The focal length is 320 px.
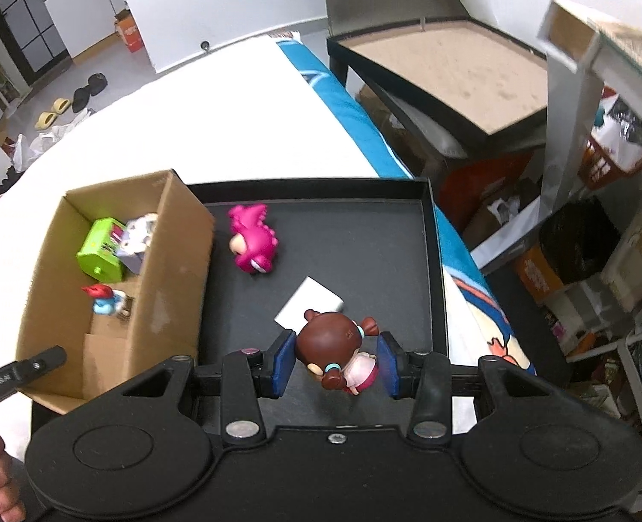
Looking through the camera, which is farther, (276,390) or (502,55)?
(502,55)

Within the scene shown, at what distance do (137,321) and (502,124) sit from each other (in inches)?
18.59

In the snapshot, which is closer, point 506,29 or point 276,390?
point 276,390

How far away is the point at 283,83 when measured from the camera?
40.6 cm

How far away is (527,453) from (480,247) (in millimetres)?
603

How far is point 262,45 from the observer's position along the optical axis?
465 mm

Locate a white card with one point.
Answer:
[309,305]

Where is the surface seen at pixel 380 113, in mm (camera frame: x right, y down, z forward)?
(150, -382, 754)

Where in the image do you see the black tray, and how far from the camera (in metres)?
(427,235), 0.285 metres

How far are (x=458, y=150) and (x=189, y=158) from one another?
0.342 m

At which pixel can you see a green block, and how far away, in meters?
(101, 253), 0.254 meters

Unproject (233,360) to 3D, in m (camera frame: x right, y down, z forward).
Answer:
(-0.027, 0.030, 0.090)

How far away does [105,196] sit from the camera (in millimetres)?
247

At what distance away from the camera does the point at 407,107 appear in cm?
40.0

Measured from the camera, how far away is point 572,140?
0.745ft

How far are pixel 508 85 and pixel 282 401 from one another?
574mm

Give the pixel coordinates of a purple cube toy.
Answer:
[135,238]

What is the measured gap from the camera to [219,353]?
0.262 meters

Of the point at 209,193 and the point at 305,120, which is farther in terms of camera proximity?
the point at 305,120

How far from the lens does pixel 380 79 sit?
416 millimetres

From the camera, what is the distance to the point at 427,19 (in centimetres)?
51.2
